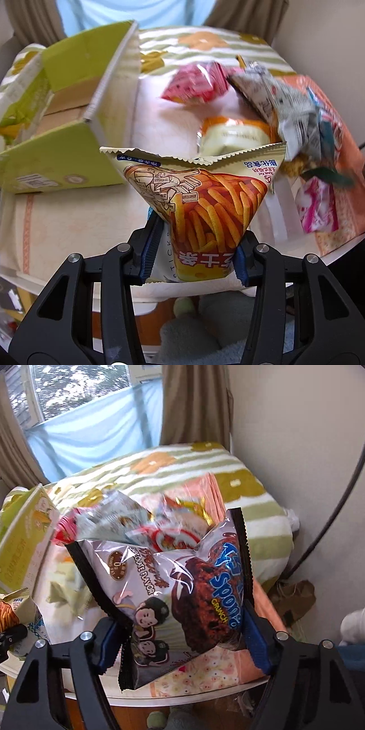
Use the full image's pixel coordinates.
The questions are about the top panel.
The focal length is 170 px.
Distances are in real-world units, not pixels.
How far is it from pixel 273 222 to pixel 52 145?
267 millimetres

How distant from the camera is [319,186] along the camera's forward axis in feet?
0.649

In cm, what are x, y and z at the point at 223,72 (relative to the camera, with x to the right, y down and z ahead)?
(6.8, -18.5, 24.3)

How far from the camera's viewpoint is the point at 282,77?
369 millimetres

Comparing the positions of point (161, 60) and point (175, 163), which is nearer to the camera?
point (175, 163)

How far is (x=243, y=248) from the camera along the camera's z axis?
8.0 centimetres

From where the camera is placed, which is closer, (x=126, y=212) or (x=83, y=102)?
(x=126, y=212)

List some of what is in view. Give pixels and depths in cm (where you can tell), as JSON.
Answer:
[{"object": "table", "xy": [75, 202], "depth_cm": 22.3}, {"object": "orange-and-white pack", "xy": [233, 135], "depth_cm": 20.0}, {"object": "orange cloth", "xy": [353, 179]}, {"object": "grey pack", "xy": [277, 101], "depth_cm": 18.1}, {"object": "pink pack", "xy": [196, 84], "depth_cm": 22.9}]

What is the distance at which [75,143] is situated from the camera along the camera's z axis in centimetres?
12.8

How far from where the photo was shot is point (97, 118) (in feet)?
0.394

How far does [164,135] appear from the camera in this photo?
0.273m

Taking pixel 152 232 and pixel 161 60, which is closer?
pixel 152 232

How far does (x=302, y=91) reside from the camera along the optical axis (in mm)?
336

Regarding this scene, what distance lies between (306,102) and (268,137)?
7.2 cm

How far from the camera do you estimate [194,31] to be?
821 mm

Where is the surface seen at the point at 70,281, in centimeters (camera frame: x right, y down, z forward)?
(-4.8, 4.2, 5.3)

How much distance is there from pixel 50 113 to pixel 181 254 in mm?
414

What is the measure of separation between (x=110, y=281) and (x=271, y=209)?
21.2cm
